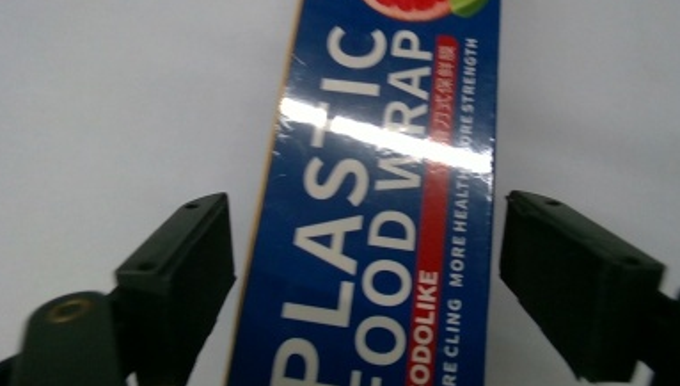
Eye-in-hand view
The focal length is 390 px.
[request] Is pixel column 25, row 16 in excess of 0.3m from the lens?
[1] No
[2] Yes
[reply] [1]
